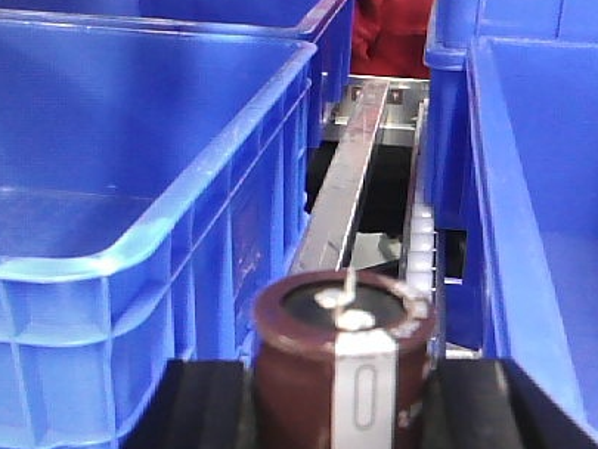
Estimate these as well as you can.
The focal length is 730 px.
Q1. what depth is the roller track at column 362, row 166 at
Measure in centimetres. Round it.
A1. 75 centimetres

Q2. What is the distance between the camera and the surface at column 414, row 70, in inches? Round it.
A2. 46 inches

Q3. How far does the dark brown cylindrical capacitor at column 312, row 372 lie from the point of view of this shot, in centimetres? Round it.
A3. 10 centimetres

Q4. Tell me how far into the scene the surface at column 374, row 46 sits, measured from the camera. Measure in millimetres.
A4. 1142 millimetres

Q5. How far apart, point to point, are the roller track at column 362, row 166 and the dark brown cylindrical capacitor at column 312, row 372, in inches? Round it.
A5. 26 inches

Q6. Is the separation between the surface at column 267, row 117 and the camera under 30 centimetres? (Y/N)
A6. N

